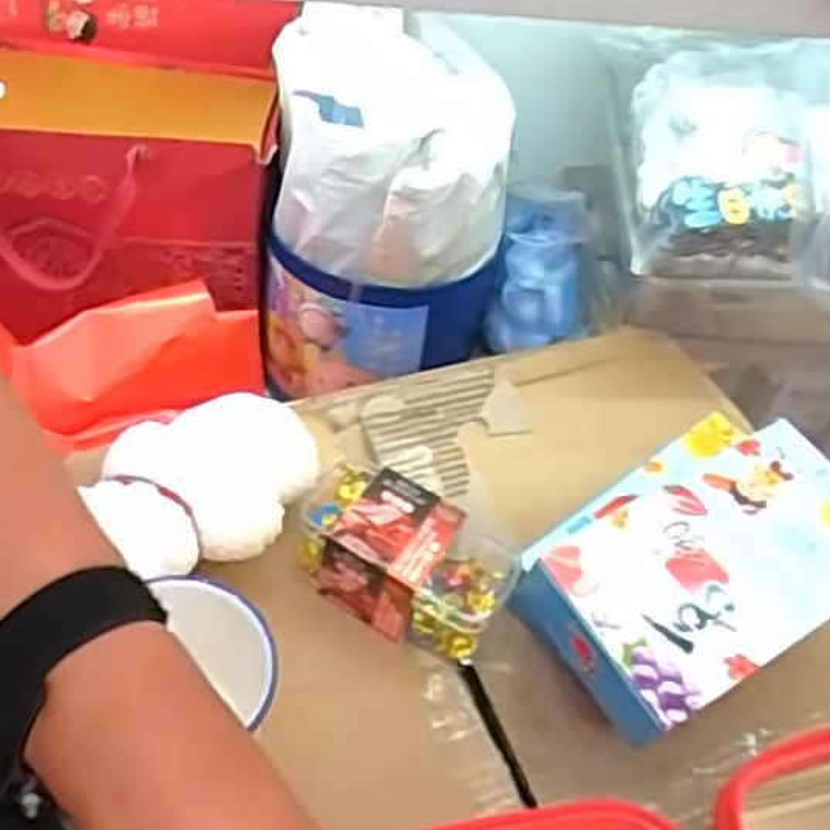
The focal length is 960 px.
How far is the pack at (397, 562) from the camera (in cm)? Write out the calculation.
Edge pixels: (308, 505), (494, 614)
Real span ≈ 12.1 cm
Span in the image = √((494 − 308)² + (614 − 505)²) = 216 px
Depth = focal length × real span ÷ span in the image = 960 × 12.1 ÷ 216 = 53.8 cm
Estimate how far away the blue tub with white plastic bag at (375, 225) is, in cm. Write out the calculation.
Edge pixels: (385, 7), (372, 382)
Real span ≈ 28.5 cm
Span in the image = √((385 − 372)² + (382 − 7)²) = 375 px
Depth = focal length × real span ÷ span in the image = 960 × 28.5 ÷ 375 = 73.0 cm
